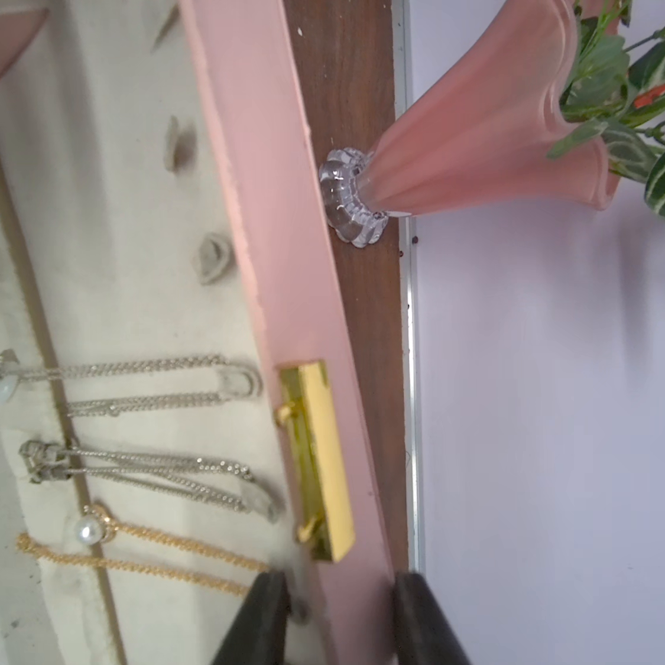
Q: what correction lines the end effector up with the gold clasp? horizontal and vertical
Give it in inches.
A: Left by 0.0 inches and up by 1.5 inches
Q: What distance is the gold clasp from the camera at? Give it in inches.
A: 2.9 inches
